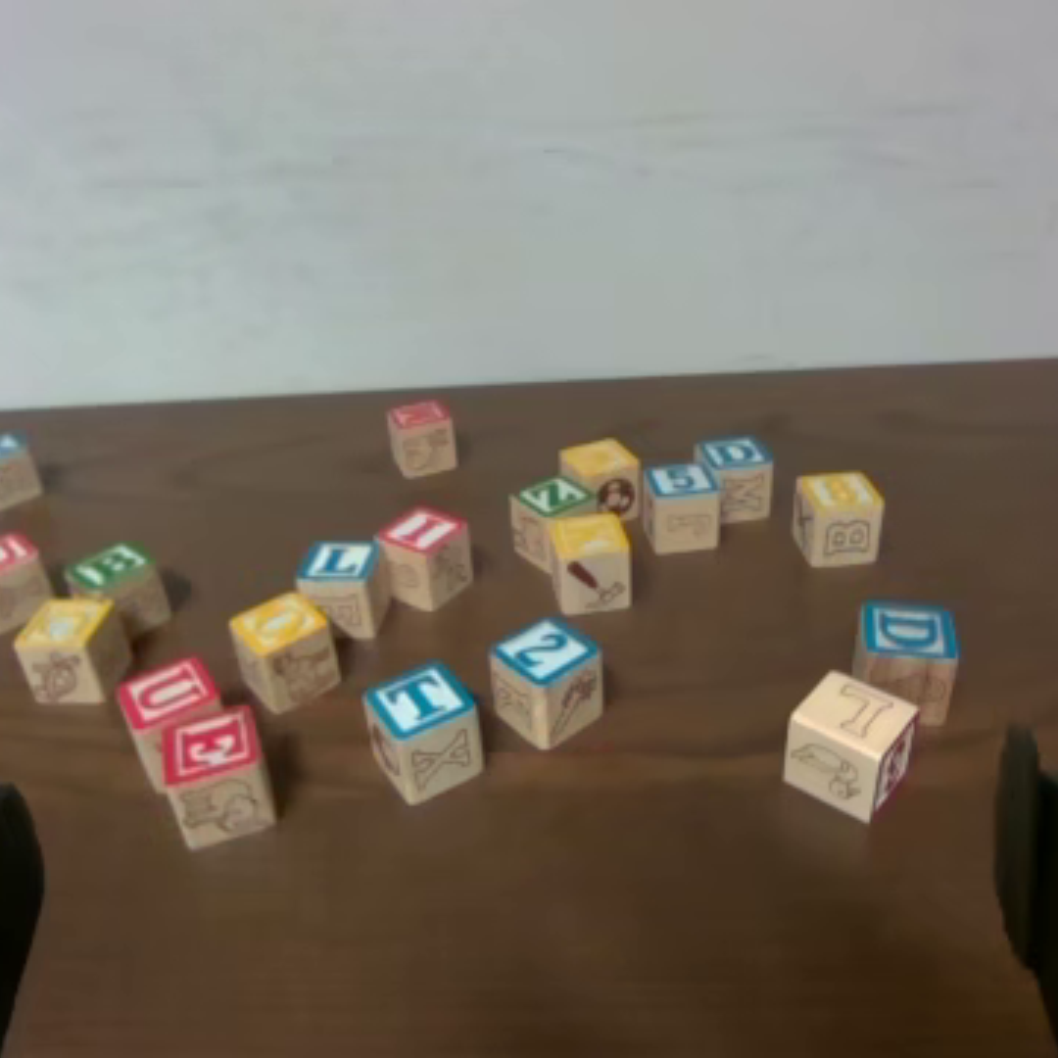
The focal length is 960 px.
> Suppose the image is rotated so its left edge becomes the top edge. Would the green-faced cube at (551, 501) be above or below the pale yellow-faced wooden cube at (72, 642)?
A. below
B. above
A. below
> Looking at this photo, which side of the pale yellow-faced wooden cube at (72, 642) holds the blue-numbered wooden cube at (418, 706), left or right?
A. right
B. left
A. right
> Taking image rows numbered from the bottom, is the row of the green-faced cube at (551, 501) minus the row of the blue-numbered wooden cube at (418, 706) positive or negative?
A. positive
B. negative
A. positive
> Suppose the image is mirrored top-to-bottom; is the green-faced cube at (551, 501) then positioned higher in it than the blue-numbered wooden cube at (418, 706)?
A. no
B. yes
A. no
